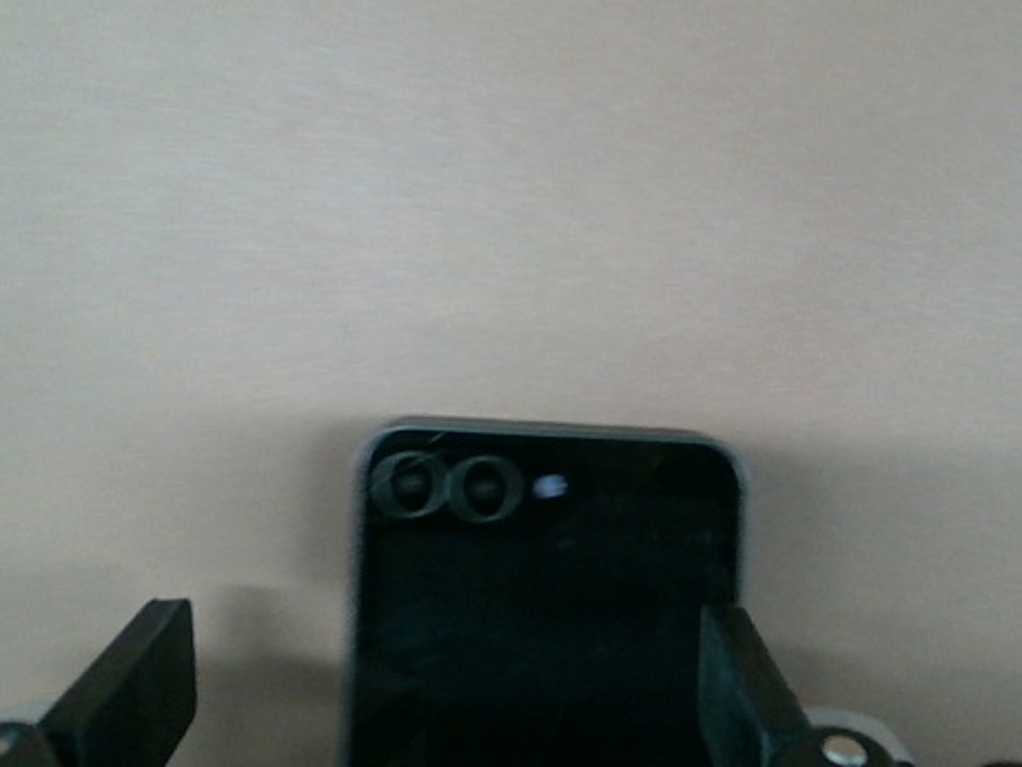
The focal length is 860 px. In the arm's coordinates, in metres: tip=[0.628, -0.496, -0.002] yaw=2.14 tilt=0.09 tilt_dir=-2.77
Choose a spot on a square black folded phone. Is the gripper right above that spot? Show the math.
Square black folded phone: pixel (542, 621)
Where the gripper would land: (449, 622)
Gap right in the picture ≈ 0.017 m
Gap up in the picture ≈ 0.006 m
Picture right, in the arm's axes = (cos(yaw), sin(yaw)) = (cos(2.14), sin(2.14)) = (-0.539, 0.842)
Picture up, in the arm's axes = (-sin(yaw), cos(yaw)) = (-0.842, -0.539)
Move = gap right * picture right + gap up * picture up = 0.017 * (-0.539, 0.842) + 0.006 * (-0.842, -0.539) = (-0.014, 0.011) m
New position = tip + move = (0.628, -0.496) + (-0.014, 0.011) = (0.614, -0.485) m
Distance to move = sqrt((-0.014)^2 + 0.011^2) = 0.018 m
Lined up (within 0.02 m)? 0.018 < 0.02, so yes
